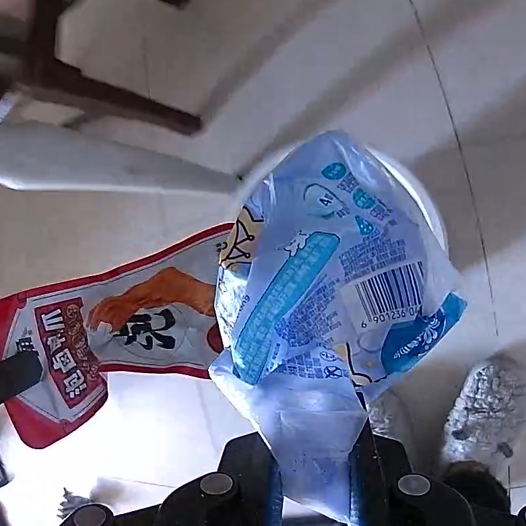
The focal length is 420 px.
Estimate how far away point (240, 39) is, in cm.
73.3
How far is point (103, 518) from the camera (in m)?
0.068
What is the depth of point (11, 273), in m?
1.122
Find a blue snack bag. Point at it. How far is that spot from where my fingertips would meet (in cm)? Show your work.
Where the fingertips would meet: at (316, 410), depth ≈ 12.9 cm
Blue snack bag: at (337, 282), depth ≈ 10.0 cm
Ahead = object depth − fingertip depth = 10.0 − 12.9 = -2.9 cm
Right of the fingertips ≈ 0.5 cm
Down from the fingertips ≈ -4.0 cm
Straight-line distance = √(ahead² + right² + down²) = √((-2.9)² + 0.5² + (-4.0)²) = 5.0 cm
